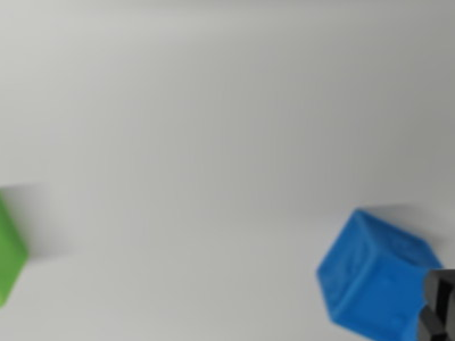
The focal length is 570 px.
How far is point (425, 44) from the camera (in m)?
0.346
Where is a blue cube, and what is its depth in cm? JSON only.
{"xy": [371, 274], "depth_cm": 33.8}
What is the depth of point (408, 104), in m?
0.358
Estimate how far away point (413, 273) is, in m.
0.339
